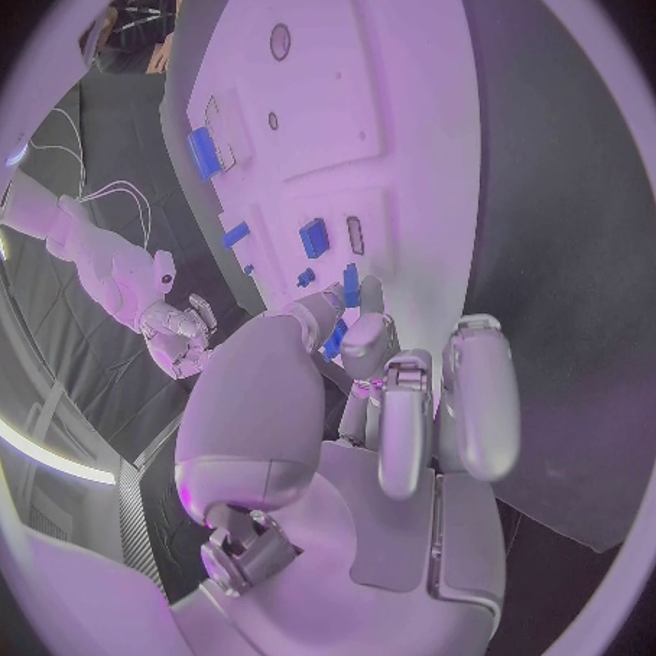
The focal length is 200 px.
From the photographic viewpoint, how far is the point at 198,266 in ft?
3.300

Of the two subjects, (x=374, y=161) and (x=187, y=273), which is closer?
(x=374, y=161)

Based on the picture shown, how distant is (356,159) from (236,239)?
0.640ft

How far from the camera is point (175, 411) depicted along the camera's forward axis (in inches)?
40.06

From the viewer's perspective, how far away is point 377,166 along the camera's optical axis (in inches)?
3.88

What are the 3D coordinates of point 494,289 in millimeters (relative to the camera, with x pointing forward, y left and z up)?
(89, -98, 19)

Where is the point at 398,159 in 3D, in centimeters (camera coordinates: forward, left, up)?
(8.8, -3.8, 7.4)

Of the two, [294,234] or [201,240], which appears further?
[201,240]

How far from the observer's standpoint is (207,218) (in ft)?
1.428

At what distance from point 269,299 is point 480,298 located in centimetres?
36.3

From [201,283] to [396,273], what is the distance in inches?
49.87

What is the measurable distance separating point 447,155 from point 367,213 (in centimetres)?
5.6

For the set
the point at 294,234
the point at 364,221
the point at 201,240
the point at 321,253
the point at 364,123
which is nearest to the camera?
the point at 364,123

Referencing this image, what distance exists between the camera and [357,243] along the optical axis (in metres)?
0.135

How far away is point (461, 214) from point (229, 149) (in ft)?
0.699

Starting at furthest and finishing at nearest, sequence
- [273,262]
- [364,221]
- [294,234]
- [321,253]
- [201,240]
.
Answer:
1. [201,240]
2. [273,262]
3. [294,234]
4. [321,253]
5. [364,221]

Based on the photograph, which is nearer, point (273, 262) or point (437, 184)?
point (437, 184)

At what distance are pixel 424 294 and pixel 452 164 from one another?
7.1 centimetres

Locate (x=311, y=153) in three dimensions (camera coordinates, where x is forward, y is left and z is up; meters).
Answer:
(0.116, 0.012, 0.098)

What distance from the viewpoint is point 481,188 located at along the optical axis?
68 mm

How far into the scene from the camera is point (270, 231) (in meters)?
0.229

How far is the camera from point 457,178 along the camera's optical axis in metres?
0.073

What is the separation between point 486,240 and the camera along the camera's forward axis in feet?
0.262
